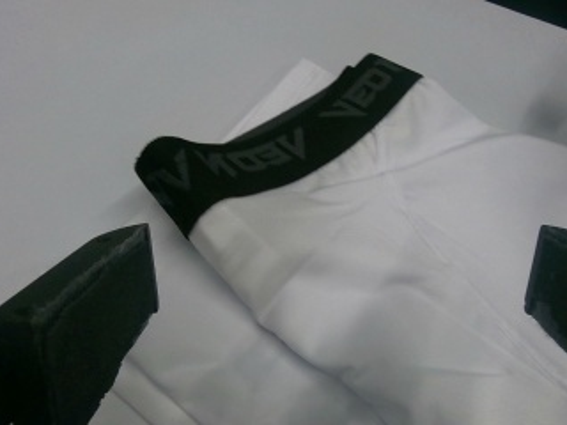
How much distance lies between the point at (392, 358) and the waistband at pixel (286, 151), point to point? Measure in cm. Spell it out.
Ten centimetres.
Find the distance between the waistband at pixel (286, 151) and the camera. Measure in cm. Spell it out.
Nineteen centimetres.
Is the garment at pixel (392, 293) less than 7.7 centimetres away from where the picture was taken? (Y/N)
N.
